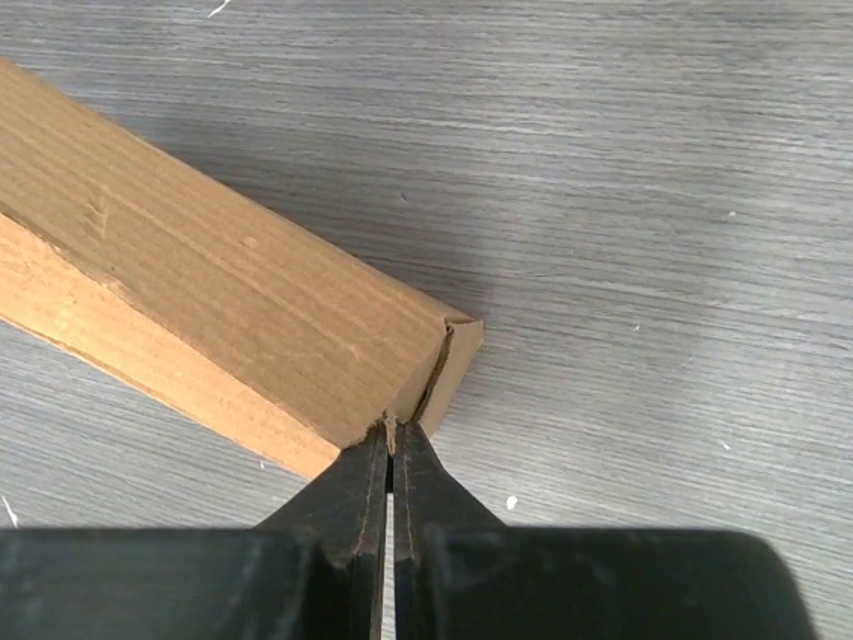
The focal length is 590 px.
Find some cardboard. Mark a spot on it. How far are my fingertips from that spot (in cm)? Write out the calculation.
Where the fingertips would meet: pixel (390, 434), depth ≈ 14.9 cm
Cardboard: pixel (58, 223), depth ≈ 15.1 cm
Ahead = object depth - fingertip depth = 15.1 - 14.9 = 0.2 cm
Right of the fingertips ≈ -8.6 cm
Down from the fingertips ≈ -5.4 cm
Straight-line distance = sqrt(ahead^2 + right^2 + down^2) = sqrt(0.2^2 + (-8.6)^2 + (-5.4)^2) = 10.2 cm
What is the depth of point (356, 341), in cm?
14.3
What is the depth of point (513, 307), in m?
0.229
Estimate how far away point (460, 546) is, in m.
0.035
